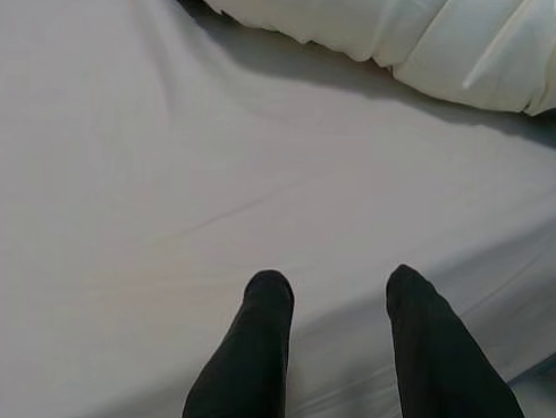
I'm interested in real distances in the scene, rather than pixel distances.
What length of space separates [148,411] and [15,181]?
150mm

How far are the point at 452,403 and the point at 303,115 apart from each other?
0.22 m

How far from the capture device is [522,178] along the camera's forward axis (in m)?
0.23

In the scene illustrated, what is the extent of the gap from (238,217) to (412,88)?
5.14 inches

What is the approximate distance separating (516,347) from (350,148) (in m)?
0.16

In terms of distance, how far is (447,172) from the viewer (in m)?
0.23

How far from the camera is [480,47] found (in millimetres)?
220

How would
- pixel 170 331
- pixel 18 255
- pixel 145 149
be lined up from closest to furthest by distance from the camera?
pixel 170 331 < pixel 18 255 < pixel 145 149

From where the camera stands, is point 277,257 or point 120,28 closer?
point 277,257

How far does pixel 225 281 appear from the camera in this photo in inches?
8.23

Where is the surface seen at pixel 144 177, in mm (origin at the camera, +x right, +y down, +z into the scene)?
(-71, -17, 252)

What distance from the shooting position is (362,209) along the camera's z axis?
22.3cm

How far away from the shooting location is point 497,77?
0.755 ft

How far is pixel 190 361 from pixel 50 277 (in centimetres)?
8.1

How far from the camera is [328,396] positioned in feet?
0.74

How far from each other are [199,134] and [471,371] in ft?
0.73

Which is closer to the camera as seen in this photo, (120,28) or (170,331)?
(170,331)

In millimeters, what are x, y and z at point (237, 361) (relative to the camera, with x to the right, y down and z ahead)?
(-6, 23, 71)

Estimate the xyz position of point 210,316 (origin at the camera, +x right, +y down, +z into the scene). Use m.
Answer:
(-0.029, 0.046, 0.200)

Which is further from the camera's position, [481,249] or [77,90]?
[77,90]

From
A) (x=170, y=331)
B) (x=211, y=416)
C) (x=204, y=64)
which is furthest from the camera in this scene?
(x=204, y=64)

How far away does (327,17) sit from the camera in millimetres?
250

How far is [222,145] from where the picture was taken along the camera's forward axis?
25.9 cm
